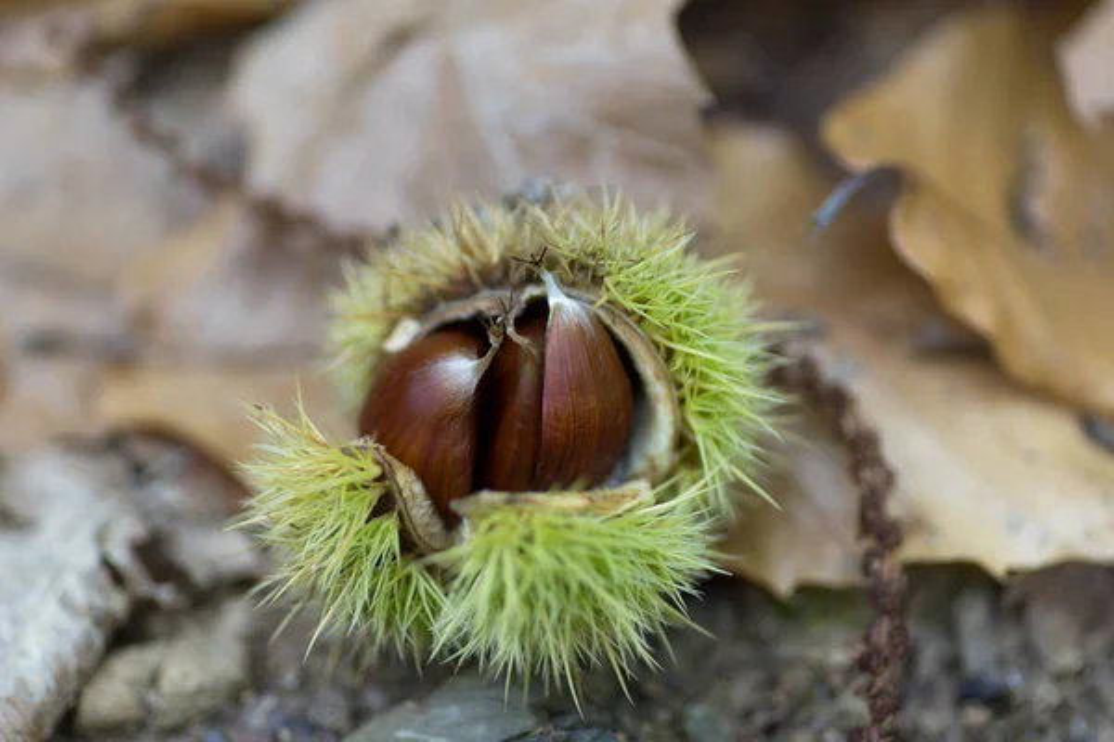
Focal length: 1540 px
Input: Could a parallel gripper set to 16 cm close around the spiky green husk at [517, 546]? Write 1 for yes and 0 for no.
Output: 1
